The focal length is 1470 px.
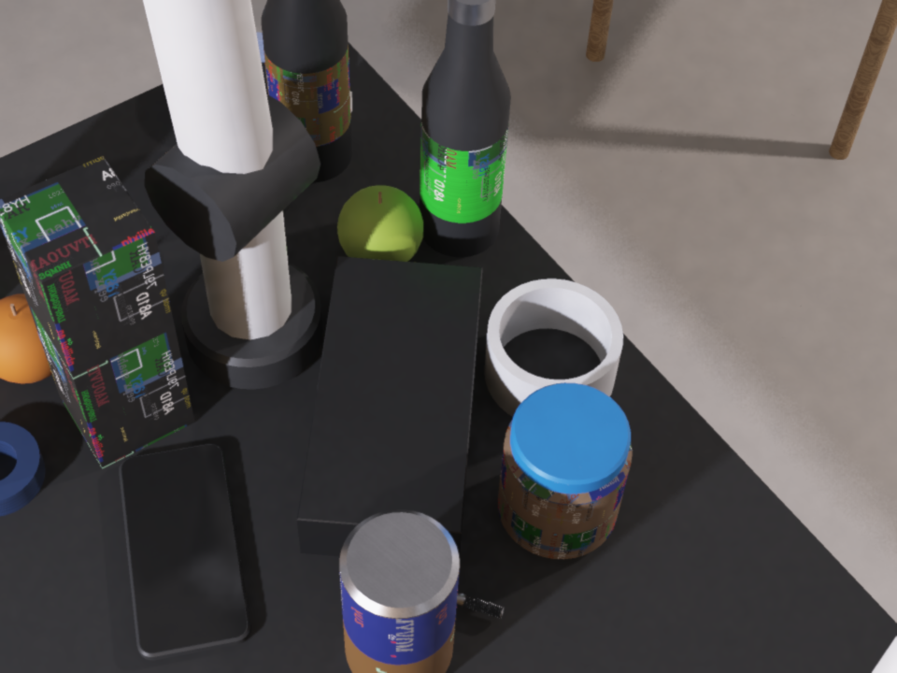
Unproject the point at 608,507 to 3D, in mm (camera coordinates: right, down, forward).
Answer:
(98, 104, 901)

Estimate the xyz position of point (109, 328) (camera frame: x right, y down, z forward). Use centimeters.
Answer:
(-20.0, -0.5, 86.9)

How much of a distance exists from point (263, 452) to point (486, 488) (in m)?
0.15

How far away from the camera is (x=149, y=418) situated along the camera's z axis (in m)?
0.96

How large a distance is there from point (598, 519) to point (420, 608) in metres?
0.16

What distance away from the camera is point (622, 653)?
2.980 feet

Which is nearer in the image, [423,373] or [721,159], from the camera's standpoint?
[423,373]

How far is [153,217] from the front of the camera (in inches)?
43.20

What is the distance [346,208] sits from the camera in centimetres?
104.6

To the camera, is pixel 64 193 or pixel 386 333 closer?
pixel 64 193

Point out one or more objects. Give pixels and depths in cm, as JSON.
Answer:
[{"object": "bottle", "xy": [464, 136], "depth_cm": 97.7}, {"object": "jar", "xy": [563, 470], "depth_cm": 86.9}]

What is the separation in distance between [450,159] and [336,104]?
116 millimetres

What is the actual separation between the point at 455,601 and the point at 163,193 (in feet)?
0.98

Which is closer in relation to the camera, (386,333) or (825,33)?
(386,333)

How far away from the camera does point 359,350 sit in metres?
0.98

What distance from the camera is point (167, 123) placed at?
115.2 centimetres

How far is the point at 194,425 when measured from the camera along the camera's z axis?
99.4cm

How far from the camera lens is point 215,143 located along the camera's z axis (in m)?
0.84
